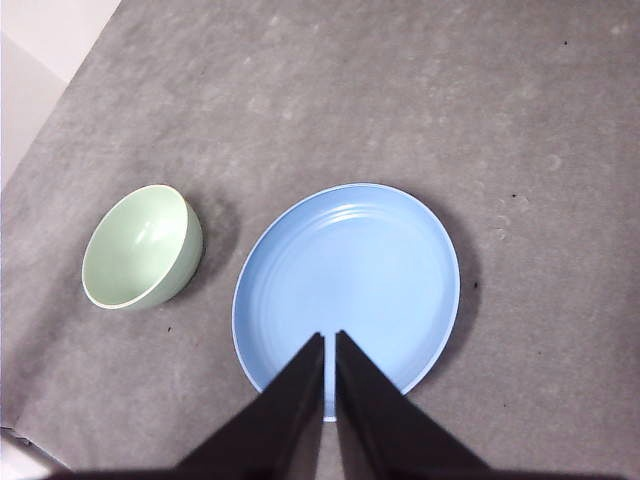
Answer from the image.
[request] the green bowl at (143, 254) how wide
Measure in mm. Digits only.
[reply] 133
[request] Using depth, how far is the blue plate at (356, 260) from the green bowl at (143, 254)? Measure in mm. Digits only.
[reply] 268
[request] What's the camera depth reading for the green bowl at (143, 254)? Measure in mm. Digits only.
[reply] 520
